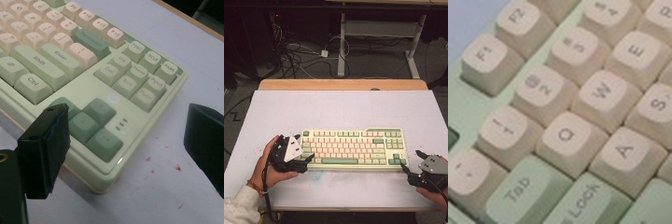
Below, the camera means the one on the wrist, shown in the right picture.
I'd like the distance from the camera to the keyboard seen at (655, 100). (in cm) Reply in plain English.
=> The camera is separated from the keyboard seen at (655, 100) by 15.3cm.
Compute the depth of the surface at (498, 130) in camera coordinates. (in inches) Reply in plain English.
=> The estimated depth of the surface at (498, 130) from the camera is 6.3in.
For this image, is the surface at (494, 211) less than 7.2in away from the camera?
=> yes
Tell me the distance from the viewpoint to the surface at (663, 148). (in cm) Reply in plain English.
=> The camera sees the surface at (663, 148) at a depth of 14.8cm.
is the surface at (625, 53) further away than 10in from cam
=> no
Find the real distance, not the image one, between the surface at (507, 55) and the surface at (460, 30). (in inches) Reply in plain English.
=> Straight-line distance, the surface at (507, 55) to the surface at (460, 30): 3.3in.
